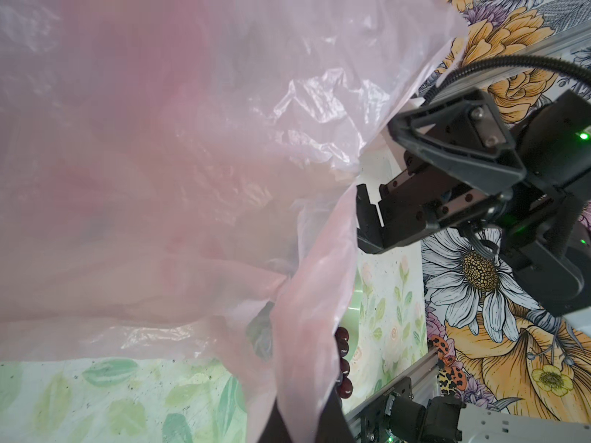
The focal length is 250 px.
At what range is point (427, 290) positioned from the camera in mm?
770

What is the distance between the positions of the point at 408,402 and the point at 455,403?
0.100 m

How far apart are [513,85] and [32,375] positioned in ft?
3.329

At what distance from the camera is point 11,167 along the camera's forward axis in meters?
0.160

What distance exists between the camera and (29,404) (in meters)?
0.189

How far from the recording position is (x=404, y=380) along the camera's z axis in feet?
1.846

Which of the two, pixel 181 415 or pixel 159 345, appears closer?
pixel 159 345

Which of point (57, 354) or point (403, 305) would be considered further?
point (403, 305)

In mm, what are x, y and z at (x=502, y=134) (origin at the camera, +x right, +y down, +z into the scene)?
(120, -47, 137)

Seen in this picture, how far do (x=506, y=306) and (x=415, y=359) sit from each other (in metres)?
0.273

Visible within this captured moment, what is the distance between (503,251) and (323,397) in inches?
9.42

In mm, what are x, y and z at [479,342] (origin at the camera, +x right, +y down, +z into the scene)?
(502, 306, 664)

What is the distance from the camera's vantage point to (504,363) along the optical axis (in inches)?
24.54

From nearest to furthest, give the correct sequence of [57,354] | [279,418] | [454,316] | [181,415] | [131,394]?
[279,418]
[57,354]
[131,394]
[181,415]
[454,316]

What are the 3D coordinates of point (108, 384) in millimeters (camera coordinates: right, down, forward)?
(-155, 127, 219)

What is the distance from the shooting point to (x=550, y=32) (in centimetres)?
56.2

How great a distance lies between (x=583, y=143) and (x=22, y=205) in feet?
1.216

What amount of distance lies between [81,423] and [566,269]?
0.399m

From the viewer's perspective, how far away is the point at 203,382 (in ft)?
0.884

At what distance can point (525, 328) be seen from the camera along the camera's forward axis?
59.8 cm

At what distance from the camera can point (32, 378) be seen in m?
0.191

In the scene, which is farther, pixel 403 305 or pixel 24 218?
pixel 403 305

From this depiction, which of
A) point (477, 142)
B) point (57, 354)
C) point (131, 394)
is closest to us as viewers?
point (477, 142)
